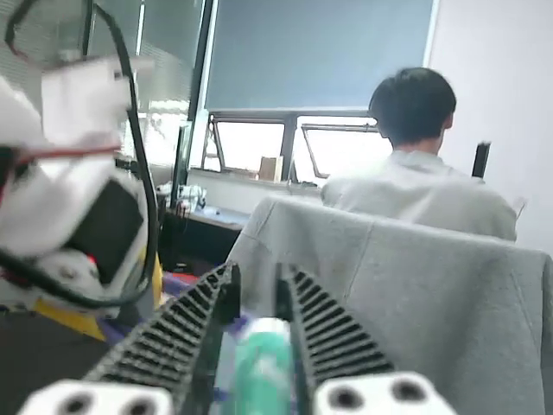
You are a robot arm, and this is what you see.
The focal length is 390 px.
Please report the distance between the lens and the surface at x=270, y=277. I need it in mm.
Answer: ~582 millimetres
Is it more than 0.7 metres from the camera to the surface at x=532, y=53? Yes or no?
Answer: yes
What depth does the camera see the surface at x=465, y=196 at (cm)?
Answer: ~61.6 centimetres
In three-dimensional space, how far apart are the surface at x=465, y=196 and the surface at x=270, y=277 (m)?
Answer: ~0.329 metres
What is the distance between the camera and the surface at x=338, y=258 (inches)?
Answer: ~21.6 inches
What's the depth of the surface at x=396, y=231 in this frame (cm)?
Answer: ~51.8 centimetres
